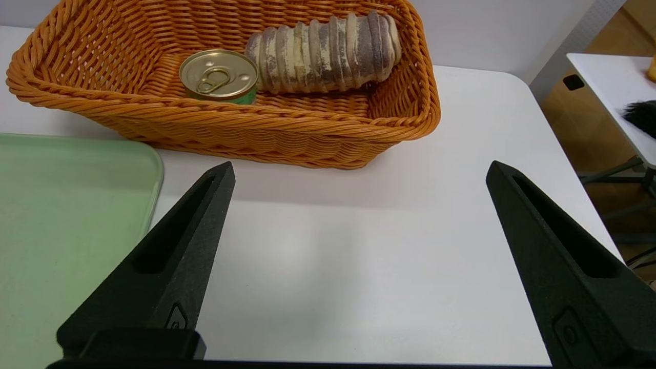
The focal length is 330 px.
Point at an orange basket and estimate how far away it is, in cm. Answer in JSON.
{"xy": [410, 118], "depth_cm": 23.5}
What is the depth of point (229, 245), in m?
0.264
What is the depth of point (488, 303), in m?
0.264
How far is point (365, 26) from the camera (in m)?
0.303
